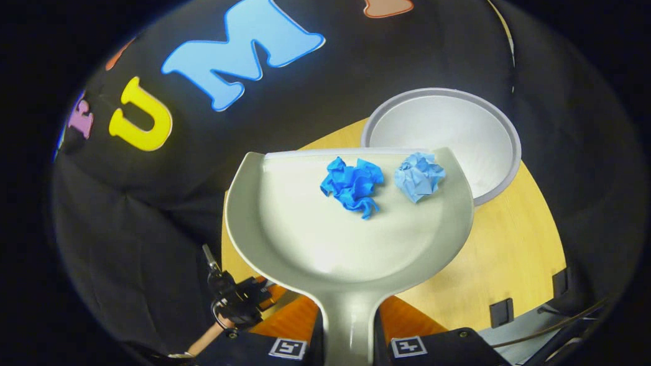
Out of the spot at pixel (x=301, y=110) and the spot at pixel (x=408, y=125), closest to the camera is the spot at pixel (x=408, y=125).
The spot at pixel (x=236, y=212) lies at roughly 16.0 cm from the camera.
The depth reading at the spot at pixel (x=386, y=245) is 15.1 cm.
